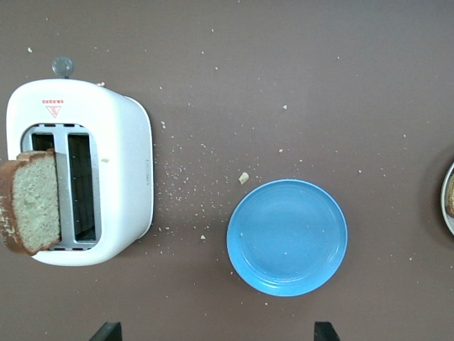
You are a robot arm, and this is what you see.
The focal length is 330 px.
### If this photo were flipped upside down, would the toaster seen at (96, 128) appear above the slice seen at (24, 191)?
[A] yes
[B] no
[B]

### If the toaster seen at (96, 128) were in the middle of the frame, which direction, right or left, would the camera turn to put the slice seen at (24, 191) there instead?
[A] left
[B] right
[A]

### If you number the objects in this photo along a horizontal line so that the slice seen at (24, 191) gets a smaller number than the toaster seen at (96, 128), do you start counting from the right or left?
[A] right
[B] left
[B]

